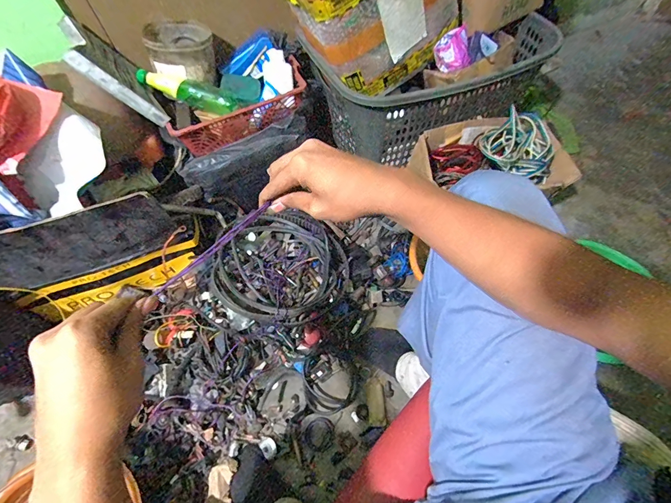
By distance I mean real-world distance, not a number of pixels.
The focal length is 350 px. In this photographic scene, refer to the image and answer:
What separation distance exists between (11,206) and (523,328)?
0.766 m

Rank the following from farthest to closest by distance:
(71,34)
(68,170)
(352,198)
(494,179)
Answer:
(71,34) → (68,170) → (494,179) → (352,198)

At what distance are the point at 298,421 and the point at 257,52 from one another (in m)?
0.864

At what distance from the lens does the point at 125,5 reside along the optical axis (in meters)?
0.762

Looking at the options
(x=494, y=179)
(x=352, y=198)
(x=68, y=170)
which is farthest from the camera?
(x=68, y=170)

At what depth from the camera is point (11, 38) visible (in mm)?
702

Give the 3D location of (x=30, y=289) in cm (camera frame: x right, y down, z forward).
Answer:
(-63.6, 7.8, 73.7)

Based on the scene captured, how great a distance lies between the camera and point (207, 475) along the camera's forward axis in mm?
675

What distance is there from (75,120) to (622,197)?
1.263 m

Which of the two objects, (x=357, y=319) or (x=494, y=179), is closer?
(x=494, y=179)

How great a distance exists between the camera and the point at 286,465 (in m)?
0.687

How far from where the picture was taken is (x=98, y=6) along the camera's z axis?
75.0 cm

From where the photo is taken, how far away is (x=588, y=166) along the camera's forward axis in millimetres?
1193

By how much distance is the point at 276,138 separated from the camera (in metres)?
0.852

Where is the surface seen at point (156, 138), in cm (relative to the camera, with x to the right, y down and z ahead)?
(-40.4, -25.5, 79.7)

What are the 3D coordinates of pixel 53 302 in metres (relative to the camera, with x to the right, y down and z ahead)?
(-0.628, 0.114, 0.787)

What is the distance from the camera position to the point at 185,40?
82.8 cm

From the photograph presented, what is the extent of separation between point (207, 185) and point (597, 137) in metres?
1.135

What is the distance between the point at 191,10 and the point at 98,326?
822mm

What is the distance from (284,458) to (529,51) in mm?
1098

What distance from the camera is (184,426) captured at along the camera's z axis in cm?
71.4

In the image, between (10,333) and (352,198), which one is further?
(10,333)
